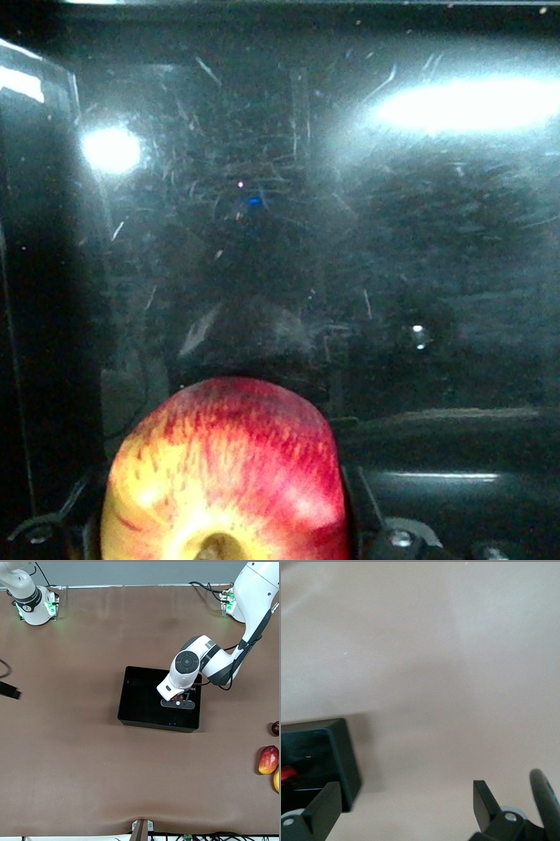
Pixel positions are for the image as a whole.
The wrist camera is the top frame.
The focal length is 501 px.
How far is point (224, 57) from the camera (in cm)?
16.0
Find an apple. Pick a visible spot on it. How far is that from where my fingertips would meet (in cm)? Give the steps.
Where the fingertips would meet: pixel (232, 503), depth ≈ 16.4 cm
Apple: pixel (224, 506), depth ≈ 11.8 cm
Forward = object depth − fingertip depth = 11.8 − 16.4 = -4.6 cm
Right of the fingertips ≈ 0.1 cm
Down from the fingertips ≈ -1.7 cm
Straight-line distance = √(forward² + right² + down²) = √((-4.6)² + 0.1² + (-1.7)²) = 4.9 cm
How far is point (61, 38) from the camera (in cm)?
15.9
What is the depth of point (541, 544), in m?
0.200
